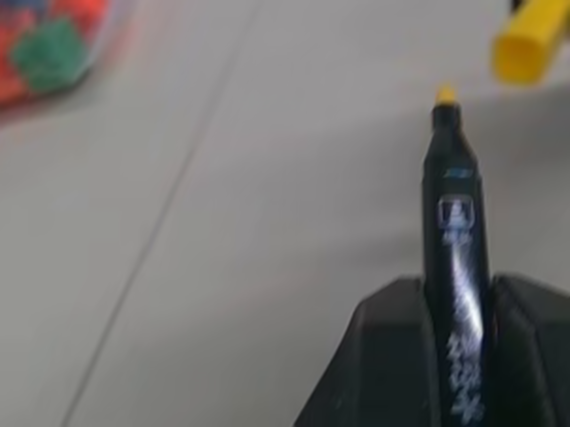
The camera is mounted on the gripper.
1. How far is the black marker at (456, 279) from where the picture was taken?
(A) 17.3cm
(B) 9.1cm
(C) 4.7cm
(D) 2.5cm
B
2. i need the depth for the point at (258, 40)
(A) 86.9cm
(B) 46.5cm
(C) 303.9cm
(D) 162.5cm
B
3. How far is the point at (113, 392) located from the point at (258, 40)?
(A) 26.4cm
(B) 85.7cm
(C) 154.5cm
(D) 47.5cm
A
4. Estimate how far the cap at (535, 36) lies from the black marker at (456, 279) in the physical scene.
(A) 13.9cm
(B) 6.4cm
B
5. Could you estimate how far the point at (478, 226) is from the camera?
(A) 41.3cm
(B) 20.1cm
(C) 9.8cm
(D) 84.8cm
C
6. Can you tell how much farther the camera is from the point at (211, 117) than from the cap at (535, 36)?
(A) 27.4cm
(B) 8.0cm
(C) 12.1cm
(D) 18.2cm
A
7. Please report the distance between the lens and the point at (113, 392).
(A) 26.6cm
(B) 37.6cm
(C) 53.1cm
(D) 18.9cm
A
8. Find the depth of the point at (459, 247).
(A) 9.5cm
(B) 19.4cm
A
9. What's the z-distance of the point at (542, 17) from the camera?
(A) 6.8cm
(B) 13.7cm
B
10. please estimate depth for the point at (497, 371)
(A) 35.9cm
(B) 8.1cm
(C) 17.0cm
B
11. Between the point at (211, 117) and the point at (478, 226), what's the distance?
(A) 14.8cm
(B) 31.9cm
B
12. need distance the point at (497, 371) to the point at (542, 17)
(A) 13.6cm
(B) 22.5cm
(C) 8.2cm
C
